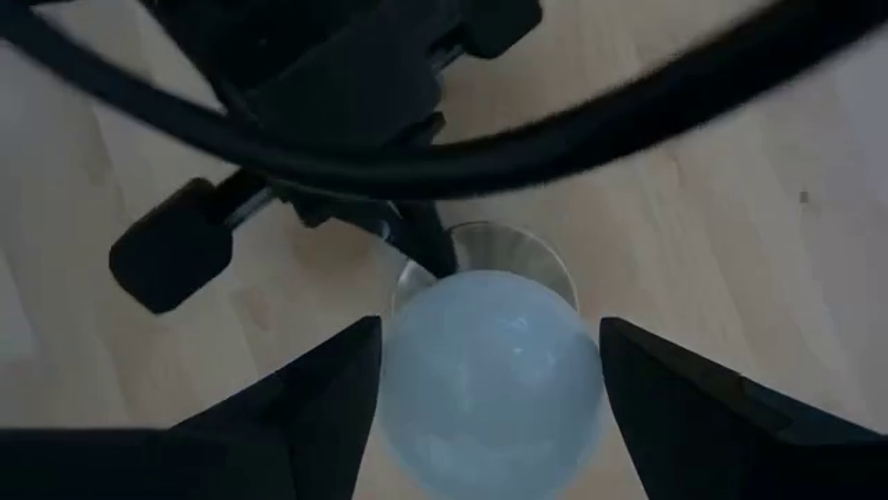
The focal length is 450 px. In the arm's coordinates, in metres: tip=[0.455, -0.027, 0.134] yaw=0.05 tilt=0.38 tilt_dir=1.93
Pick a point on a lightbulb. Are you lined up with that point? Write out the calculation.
Lightbulb: at (489, 364)
Where the gripper would land: (490, 329)
Offset right in the image ≈ 0.000 m
Offset up in the image ≈ -0.007 m
Image right, in the arm's axes = (cos(yaw), sin(yaw)) = (cos(0.05), sin(0.05)) = (0.999, 0.050)
Image up, in the arm's axes = (-sin(yaw), cos(yaw)) = (-0.050, 0.999)
Move = offset right * image right + offset up * image up = 0.000 * (0.999, 0.050) + (-0.007) * (-0.050, 0.999) = (0.000, -0.007) m
Goal = tip + move = (0.455, -0.027) + (0.000, -0.007) = (0.455, -0.034) m
Length of the move = sqrt(0.000^2 + (-0.007)^2) = 0.007 m
Lined up (within 0.02 m)? 0.007 < 0.02, so yes
